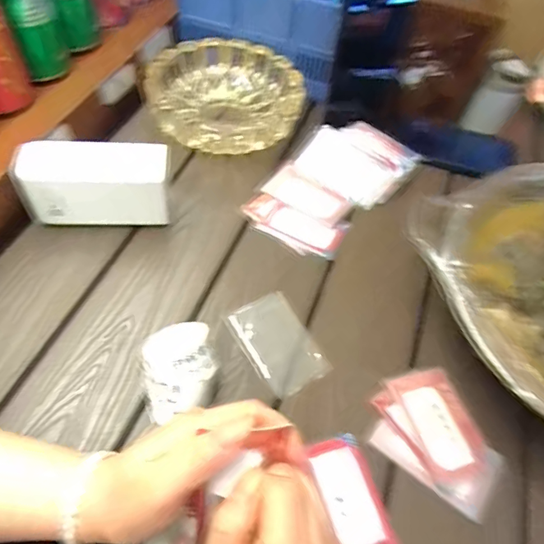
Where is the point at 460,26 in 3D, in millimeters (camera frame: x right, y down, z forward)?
(212, -278, 502)

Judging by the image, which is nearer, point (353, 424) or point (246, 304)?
point (353, 424)

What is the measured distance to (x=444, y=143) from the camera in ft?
2.09

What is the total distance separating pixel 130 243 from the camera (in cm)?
45.1

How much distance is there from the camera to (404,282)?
44.8 centimetres

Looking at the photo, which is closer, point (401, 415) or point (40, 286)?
point (401, 415)

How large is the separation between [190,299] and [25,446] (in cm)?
18.6

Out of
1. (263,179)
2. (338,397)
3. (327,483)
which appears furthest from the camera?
(263,179)

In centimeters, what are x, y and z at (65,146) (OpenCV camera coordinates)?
(-19.4, -11.8, 40.9)

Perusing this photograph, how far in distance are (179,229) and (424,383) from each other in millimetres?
283

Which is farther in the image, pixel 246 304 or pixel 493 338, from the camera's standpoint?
pixel 246 304

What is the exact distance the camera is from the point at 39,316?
0.39 m

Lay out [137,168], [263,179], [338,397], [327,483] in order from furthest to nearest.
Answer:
[263,179]
[137,168]
[338,397]
[327,483]

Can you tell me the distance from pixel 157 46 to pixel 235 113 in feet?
0.45

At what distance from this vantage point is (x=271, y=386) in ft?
1.27

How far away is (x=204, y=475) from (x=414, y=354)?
0.824 feet

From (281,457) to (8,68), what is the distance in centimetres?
43.8

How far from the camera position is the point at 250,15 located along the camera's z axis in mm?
551

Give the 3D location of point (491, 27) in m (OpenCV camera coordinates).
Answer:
(0.243, -0.272, 0.495)

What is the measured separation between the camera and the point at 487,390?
0.39 m

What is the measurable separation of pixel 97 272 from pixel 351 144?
13.01 inches

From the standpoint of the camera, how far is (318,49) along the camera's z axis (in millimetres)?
547

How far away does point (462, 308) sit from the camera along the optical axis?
356 mm
